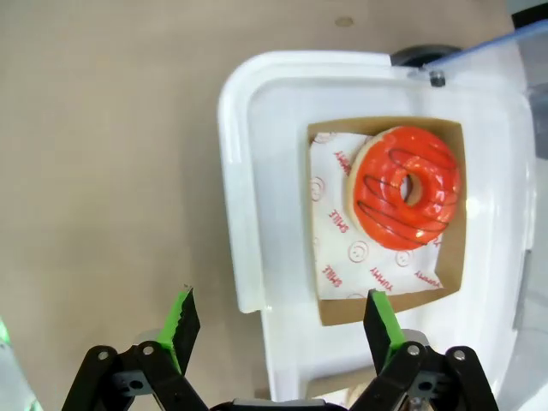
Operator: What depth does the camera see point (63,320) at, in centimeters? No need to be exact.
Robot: 22 cm.
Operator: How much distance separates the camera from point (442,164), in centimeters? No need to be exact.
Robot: 20 cm.
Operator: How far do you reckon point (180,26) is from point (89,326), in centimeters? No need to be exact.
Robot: 26 cm.
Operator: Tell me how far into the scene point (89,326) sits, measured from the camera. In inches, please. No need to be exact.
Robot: 9 in.
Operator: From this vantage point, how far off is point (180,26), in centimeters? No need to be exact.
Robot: 20 cm.
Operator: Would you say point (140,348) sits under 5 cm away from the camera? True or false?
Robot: False.
